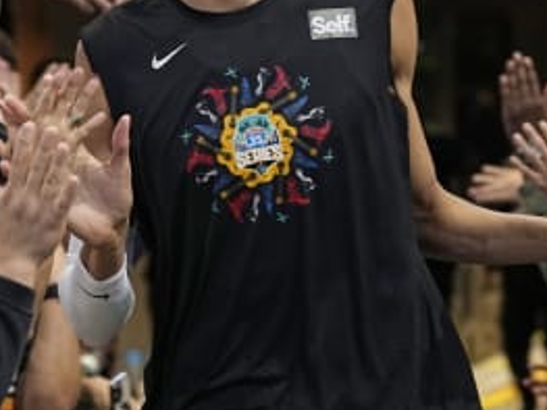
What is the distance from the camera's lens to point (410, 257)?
14.5ft

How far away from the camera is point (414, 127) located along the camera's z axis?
4.55 m

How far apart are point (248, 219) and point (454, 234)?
0.48 meters

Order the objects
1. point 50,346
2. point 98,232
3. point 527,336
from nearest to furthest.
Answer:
1. point 98,232
2. point 50,346
3. point 527,336

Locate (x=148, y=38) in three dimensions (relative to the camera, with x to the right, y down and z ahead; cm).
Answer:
(-23, -31, 449)

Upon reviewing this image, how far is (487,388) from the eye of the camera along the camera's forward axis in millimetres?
17423

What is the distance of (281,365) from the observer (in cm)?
434

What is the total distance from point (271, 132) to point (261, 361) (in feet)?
1.36

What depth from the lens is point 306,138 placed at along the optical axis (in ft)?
14.3

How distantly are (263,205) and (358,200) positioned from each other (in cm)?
17

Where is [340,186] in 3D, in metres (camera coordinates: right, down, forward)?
(0.12, -0.03, 4.35)

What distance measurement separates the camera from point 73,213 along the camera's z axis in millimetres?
4302

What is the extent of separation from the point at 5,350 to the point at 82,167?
1.24 meters

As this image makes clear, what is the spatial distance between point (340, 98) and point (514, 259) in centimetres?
50

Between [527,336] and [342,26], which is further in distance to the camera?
[527,336]

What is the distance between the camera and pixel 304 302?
14.2 feet

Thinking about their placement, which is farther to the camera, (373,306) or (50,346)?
(50,346)

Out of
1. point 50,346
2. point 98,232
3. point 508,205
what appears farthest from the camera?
point 508,205

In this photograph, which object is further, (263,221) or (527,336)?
(527,336)

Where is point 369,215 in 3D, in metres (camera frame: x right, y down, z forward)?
(0.17, 0.02, 4.37)

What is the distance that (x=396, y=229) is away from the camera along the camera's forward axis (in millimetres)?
4389

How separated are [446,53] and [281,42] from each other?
2654 cm

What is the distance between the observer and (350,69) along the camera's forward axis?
14.5 feet
